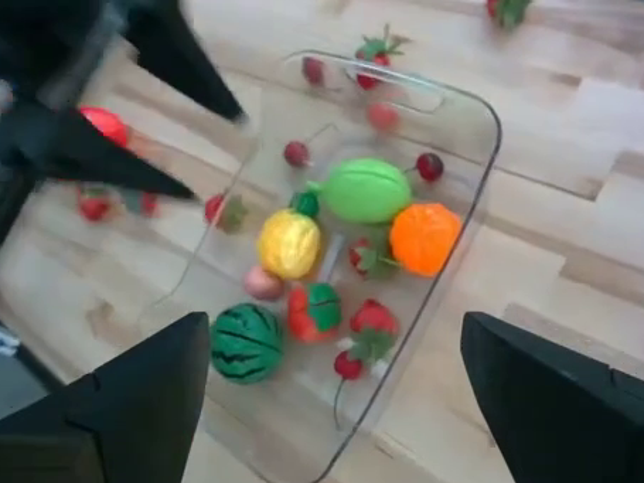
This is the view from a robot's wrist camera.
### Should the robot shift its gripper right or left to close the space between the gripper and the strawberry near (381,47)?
right

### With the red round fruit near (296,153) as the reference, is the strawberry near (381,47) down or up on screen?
up

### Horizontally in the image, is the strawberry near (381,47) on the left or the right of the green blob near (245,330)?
right

